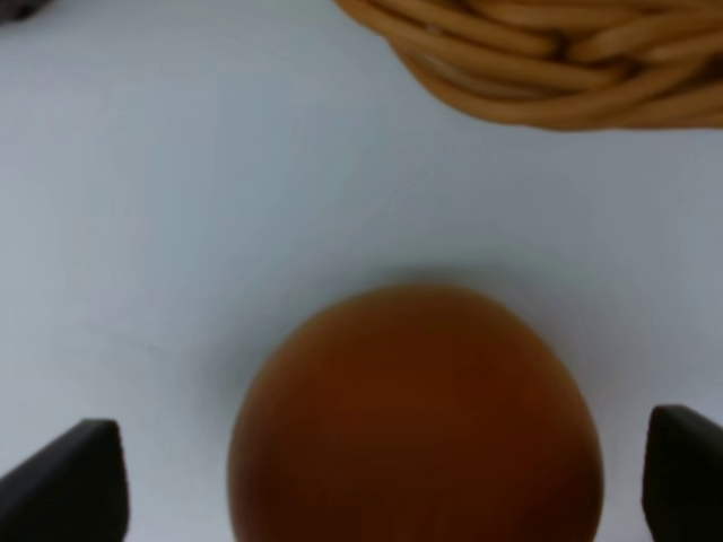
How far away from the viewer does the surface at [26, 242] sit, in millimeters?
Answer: 161 millimeters
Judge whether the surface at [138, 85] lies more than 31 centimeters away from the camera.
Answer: no
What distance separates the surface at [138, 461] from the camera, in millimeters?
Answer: 160 millimeters
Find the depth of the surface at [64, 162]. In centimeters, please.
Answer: 16.1 centimeters
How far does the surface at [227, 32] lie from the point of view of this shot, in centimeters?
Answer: 16.1 centimeters
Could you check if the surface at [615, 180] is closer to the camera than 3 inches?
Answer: no
